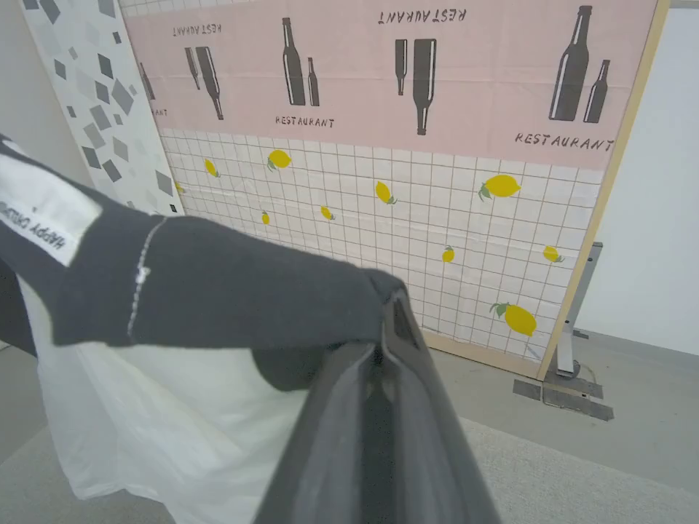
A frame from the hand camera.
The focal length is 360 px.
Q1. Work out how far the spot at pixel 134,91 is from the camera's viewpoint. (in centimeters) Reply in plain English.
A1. From the lens, the spot at pixel 134,91 is about 113.2 cm away.

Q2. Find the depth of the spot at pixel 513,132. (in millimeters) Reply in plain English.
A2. From the viewpoint of this photo, the spot at pixel 513,132 is 701 mm away.

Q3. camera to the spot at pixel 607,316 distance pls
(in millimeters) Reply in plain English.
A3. The distance from the camera to the spot at pixel 607,316 is 985 mm.

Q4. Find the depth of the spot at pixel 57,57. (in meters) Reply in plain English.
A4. Relative to the camera, the spot at pixel 57,57 sits at a depth of 1.220 m.

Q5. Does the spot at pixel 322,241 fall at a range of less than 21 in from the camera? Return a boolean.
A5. False

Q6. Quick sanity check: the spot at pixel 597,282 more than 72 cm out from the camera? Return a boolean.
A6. True

